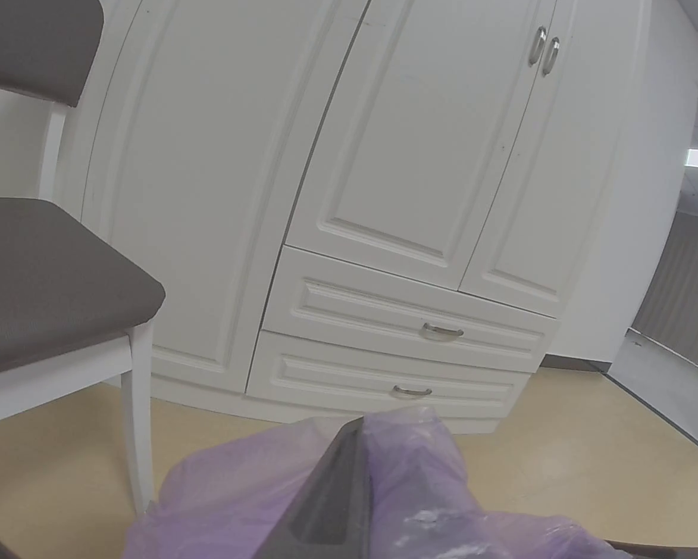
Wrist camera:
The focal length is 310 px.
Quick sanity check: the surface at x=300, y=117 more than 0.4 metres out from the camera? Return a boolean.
true
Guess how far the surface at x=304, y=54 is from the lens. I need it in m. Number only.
0.461
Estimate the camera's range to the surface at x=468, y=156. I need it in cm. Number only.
57.8
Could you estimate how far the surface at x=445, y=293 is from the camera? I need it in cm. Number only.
67.0
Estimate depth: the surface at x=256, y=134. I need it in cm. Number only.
49.7
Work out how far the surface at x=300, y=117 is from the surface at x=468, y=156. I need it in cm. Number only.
34.4
